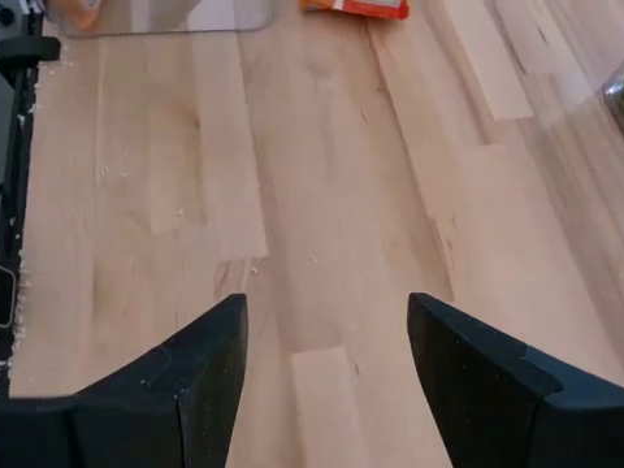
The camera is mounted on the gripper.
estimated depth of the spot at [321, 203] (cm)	36.1
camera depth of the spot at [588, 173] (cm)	39.4
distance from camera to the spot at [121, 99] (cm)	38.9
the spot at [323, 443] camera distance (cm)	28.8
